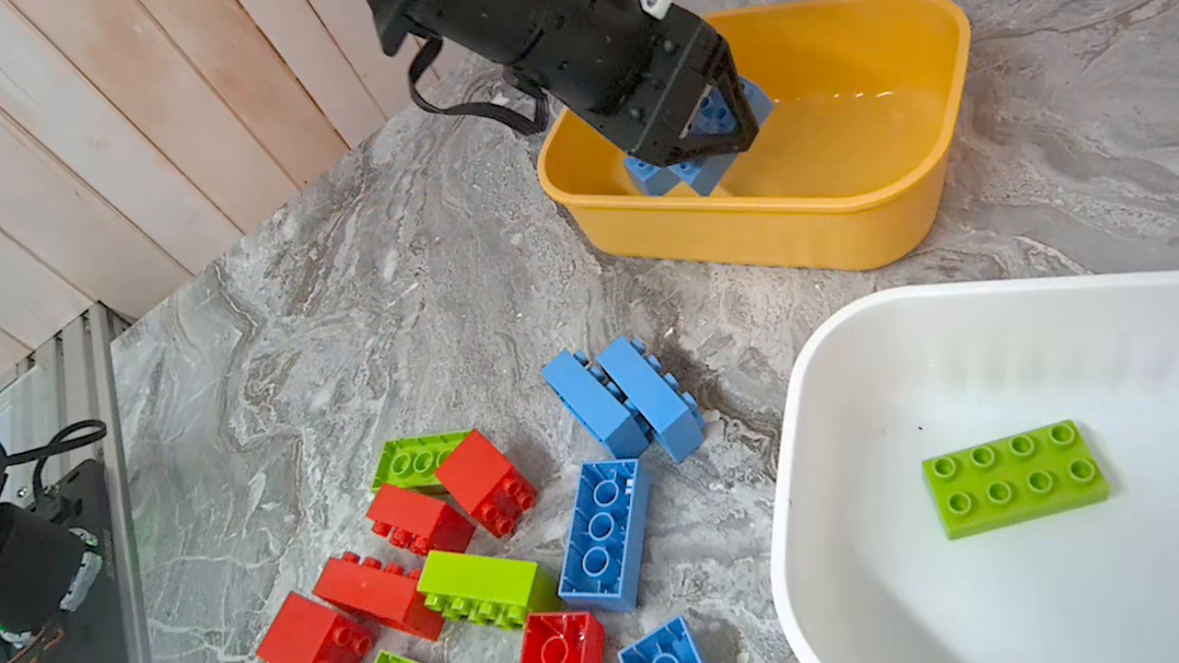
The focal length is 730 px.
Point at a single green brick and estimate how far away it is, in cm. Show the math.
Position in the image: (1016, 477)
Edge pixels: (936, 503), (1094, 458)
Apparent size = sqrt((1094 - 936)^2 + (503 - 458)^2) = 164 px
Actual size: about 6.4 cm
Depth = focal length * actual size / apparent size = 730 * 6.4 / 164 = 28.5 cm
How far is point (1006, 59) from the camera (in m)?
0.461
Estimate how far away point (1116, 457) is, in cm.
30.3
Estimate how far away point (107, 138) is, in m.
0.663
